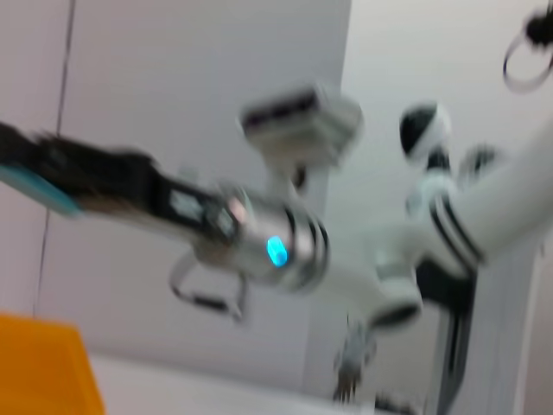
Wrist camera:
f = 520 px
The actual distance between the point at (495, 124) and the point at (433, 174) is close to 761 mm.
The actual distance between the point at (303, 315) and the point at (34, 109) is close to 464 mm.
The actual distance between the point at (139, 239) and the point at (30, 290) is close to 173 mm.
